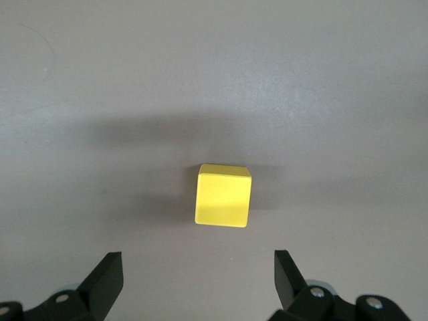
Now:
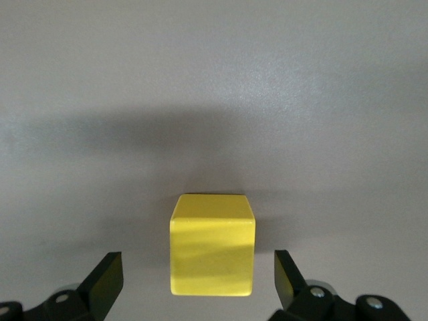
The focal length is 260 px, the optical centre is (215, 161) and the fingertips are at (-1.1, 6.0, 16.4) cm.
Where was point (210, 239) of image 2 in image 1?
[222, 187]
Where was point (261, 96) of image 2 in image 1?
[261, 100]
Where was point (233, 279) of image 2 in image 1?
[235, 214]
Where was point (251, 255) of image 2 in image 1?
[248, 199]
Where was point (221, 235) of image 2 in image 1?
[229, 185]
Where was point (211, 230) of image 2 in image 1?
[223, 182]
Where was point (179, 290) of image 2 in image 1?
[201, 220]
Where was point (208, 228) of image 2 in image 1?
[222, 180]
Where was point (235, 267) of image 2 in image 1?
[237, 207]
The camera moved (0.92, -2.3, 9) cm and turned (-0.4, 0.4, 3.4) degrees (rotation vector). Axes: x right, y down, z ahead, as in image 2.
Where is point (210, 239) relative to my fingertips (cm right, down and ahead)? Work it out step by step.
In image 1: (222, 187)
Lens distortion: small
With the camera's turn undone = (222, 187) rotated by (0.4, -0.4, -3.4) degrees = (222, 185)
Parallax in y = 185 - 239 = -54 px
Pixels from centre = 185 - 161 = 24 px
Depth = (focal length * move down - pixels from centre * move ahead) / parallax = (260 * (-2.3) - 24 * 9) / (-54) = (-598 - 216) / (-54) = -814 / (-54) = 15.1 cm
Right of the camera = (x - centre x) * depth / focal length = (210 - 215) * 15.1 / 260 = -0.3 cm
Down from the camera = (y - centre y) * depth / focal length = (239 - 161) * 15.1 / 260 = 4.5 cm
Offset = (right, down, depth) - fingertips = (-0.3, 4.5, 15.1) - (-1.1, 6.0, 16.4) = (0.8, -1.5, -1.3) cm
Would closing now pinch that exact spot? maybe
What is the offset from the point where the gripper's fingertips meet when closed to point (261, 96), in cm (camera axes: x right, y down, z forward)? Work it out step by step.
In image 1: (261, 100)
Lens distortion: small
With the camera's turn undone = (261, 100) rotated by (0.4, -0.4, -3.4) degrees = (255, 96)
Parallax in x = 255 - 261 = -6 px, too small to triangulate
Depth by eye: about 17.8 cm
Right of the camera = (x - centre x) * depth / focal length = (261 - 215) * 17.8 / 260 = 3.1 cm
Down from the camera = (y - centre y) * depth / focal length = (96 - 161) * 17.8 / 260 = -4.5 cm
Offset = (right, down, depth) - fingertips = (3.1, -4.5, 17.8) - (-1.1, 6.0, 16.4) = (4.2, -10.5, 1.4) cm
Would closing now pinch that exact spot? no
